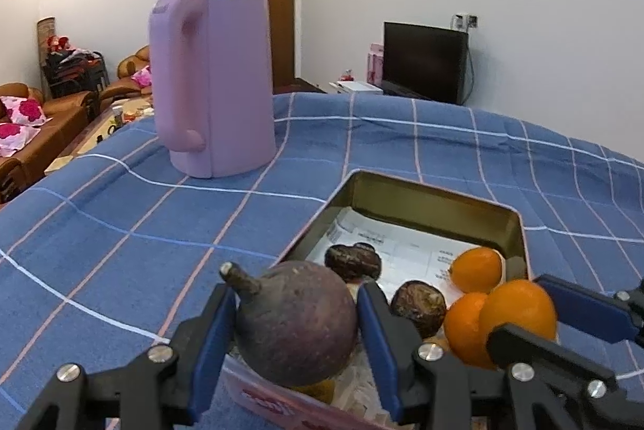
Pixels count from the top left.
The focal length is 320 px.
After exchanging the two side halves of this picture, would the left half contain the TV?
Yes
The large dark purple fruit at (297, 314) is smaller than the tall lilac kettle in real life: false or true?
True
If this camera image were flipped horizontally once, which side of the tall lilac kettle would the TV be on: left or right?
Left
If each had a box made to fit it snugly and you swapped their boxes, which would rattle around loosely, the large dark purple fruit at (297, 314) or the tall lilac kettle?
The large dark purple fruit
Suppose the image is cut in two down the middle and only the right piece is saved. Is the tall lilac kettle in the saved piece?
No
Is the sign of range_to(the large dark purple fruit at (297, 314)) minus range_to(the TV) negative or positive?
Negative
